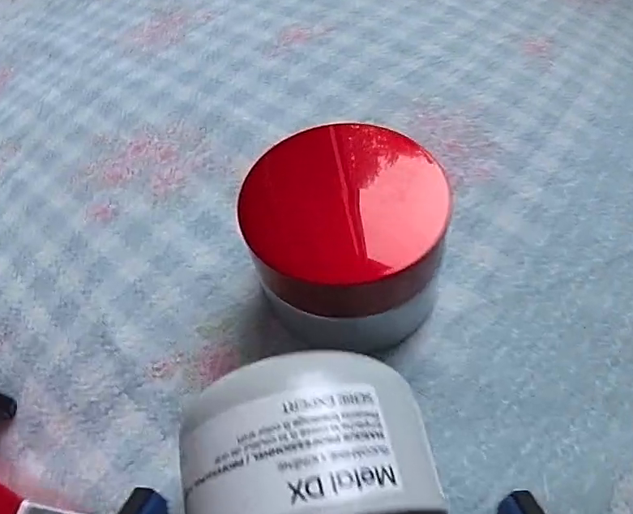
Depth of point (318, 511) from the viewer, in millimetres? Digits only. 72
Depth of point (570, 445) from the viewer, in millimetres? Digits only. 117
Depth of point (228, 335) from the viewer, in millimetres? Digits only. 145
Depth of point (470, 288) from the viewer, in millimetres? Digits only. 146
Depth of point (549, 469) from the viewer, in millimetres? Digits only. 114
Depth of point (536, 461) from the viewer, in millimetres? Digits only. 116
